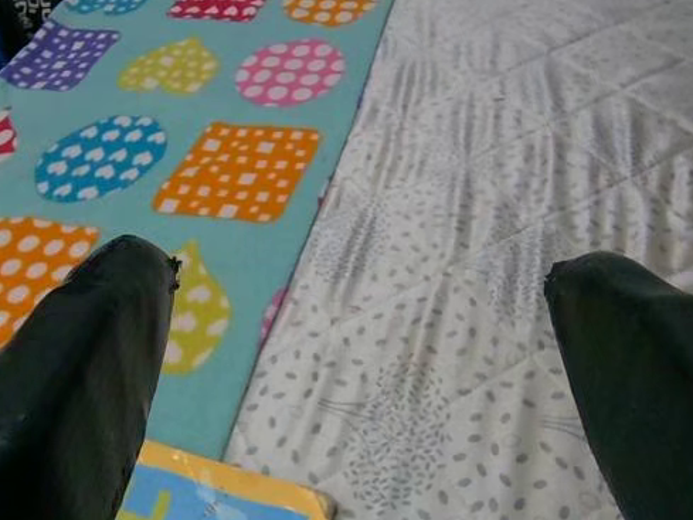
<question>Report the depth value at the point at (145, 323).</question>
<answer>3.3 in</answer>
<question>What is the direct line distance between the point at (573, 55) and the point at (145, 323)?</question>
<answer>25.5 in</answer>
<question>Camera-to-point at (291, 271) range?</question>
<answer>18.3 in</answer>
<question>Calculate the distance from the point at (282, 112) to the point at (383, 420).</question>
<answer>13.9 in</answer>
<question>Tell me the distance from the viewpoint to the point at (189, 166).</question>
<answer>22.1 in</answer>
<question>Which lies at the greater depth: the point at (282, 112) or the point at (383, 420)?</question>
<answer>the point at (282, 112)</answer>
